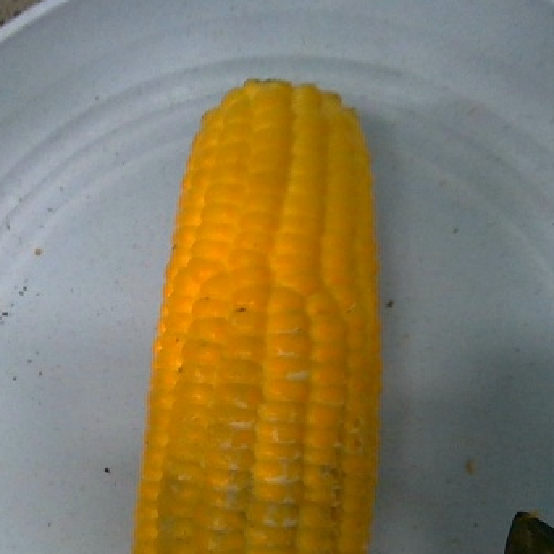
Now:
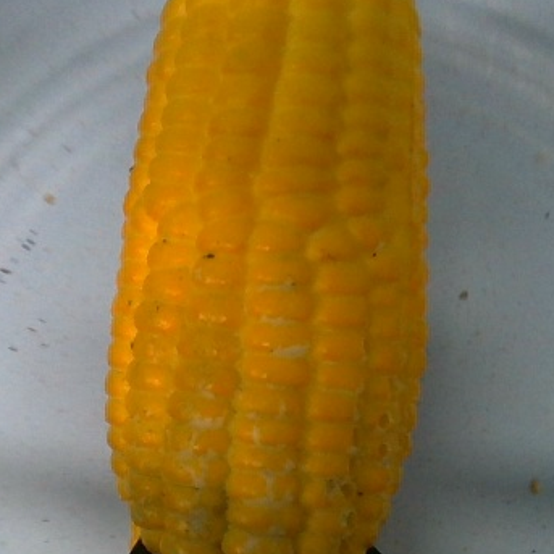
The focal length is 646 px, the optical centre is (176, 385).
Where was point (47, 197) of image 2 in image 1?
[36, 250]
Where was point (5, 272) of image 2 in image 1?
[5, 315]
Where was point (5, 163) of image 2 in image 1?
[0, 226]
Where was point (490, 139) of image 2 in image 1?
[400, 171]
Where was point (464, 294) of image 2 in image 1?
[390, 303]
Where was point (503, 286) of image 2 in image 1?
[424, 293]
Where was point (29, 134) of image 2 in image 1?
[18, 201]
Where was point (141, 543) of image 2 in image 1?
on the gripper
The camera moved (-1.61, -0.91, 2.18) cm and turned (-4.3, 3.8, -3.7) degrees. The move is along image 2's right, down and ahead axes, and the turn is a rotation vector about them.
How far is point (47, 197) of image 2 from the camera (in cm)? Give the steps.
In image 1: (36, 250)
Lens distortion: small
Corrected for the turn = (36, 250) rotated by (4.3, -3.8, 3.7) degrees = (-2, 185)
Parallax in x = -2 − 47 = -49 px
Pixels from centre = -2 − 176 = -178 px
Depth = (focal length × move right − pixels from centre × move ahead) / parallax = (646 × (-1.61) − (-178) × 2.18) / (-49) = (-1040.06 − (-388.04)) / (-49) = -652.02 / (-49) = 13.3 cm
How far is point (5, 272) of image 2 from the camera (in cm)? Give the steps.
In image 1: (5, 315)
Lens distortion: small
Corrected for the turn = (5, 315) rotated by (4.3, -3.8, 3.7) degrees = (-37, 251)
Parallax in x = -37 − 5 = -42 px
Pixels from centre = -37 − 176 = -213 px
Depth = (focal length × move right − pixels from centre × move ahead) / parallax = (646 × (-1.61) − (-213) × 2.18) / (-42) = (-1040.06 − (-464.34)) / (-42) = -575.72 / (-42) = 13.7 cm
